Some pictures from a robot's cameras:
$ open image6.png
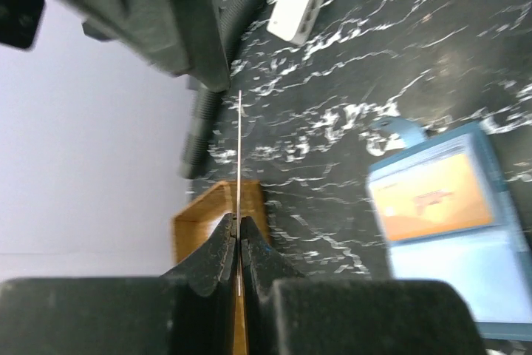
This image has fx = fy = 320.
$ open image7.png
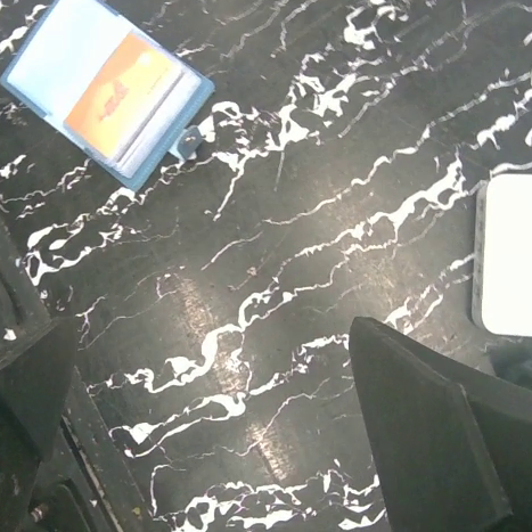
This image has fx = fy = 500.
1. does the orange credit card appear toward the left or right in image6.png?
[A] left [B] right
B
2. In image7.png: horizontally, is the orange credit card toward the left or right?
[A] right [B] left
B
